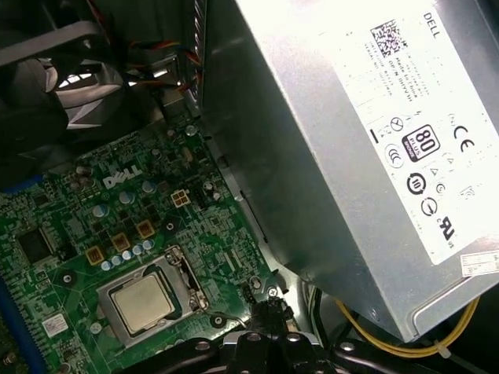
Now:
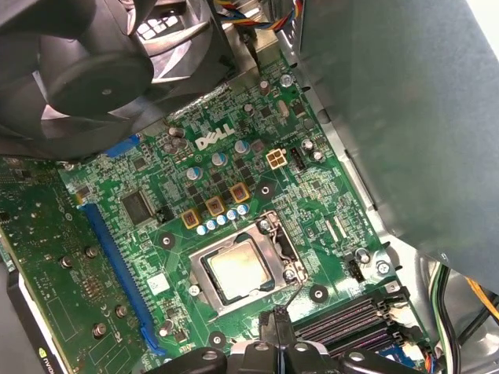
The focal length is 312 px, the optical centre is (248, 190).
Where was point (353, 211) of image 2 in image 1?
[247, 244]
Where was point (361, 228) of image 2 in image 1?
[253, 258]
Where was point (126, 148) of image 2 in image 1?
[27, 184]
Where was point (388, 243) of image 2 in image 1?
[276, 270]
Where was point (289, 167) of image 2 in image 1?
[192, 206]
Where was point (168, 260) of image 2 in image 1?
[68, 299]
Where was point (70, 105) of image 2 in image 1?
out of view
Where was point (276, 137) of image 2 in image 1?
[180, 179]
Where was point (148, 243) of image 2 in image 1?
[46, 283]
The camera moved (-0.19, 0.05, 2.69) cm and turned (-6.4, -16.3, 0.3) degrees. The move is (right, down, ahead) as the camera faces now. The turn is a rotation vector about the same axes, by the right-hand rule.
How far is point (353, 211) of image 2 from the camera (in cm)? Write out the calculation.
Same point in image 1: (247, 244)
Lens distortion: small
Corrected for the turn = (247, 244) rotated by (6.4, 16.3, -0.3) degrees = (338, 210)
Shift in x = 338 - 353 = -15 px
Pixels from centre = 338 - 248 = 90 px
Depth = (focal length * move right - pixels from centre * move ahead) / shift = (312 * (-0.19) - 90 * 2.69) / (-15) = (-59.28 - 242.1) / (-15) = -301.38 / (-15) = 20.1 cm
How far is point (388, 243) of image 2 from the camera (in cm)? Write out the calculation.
Same point in image 1: (276, 270)
Lens distortion: small
Corrected for the turn = (276, 270) rotated by (6.4, 16.3, -0.3) degrees = (369, 237)
Shift in x = 369 - 388 = -19 px
Pixels from centre = 369 - 248 = 121 px
Depth = (focal length * move right - pixels from centre * move ahead) / shift = (312 * (-0.19) - 121 * 2.69) / (-19) = (-59.28 - 325.49) / (-19) = -384.77 / (-19) = 20.3 cm
